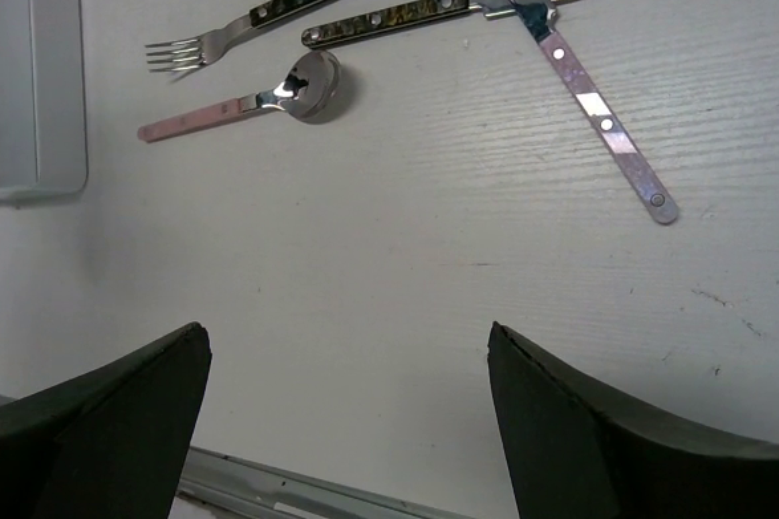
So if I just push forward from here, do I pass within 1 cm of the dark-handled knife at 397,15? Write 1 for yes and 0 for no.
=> 0
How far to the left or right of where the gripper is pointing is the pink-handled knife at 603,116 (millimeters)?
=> Roughly 126 mm right.
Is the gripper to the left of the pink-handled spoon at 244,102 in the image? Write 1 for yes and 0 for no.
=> 0
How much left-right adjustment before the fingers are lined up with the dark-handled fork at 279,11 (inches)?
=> 2.3 in left to line up with the dark-handled fork at 279,11.
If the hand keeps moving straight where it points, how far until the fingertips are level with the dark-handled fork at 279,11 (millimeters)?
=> Around 283 mm to go.
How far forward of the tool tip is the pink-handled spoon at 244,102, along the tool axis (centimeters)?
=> The pink-handled spoon at 244,102 is 25.7 cm ahead.
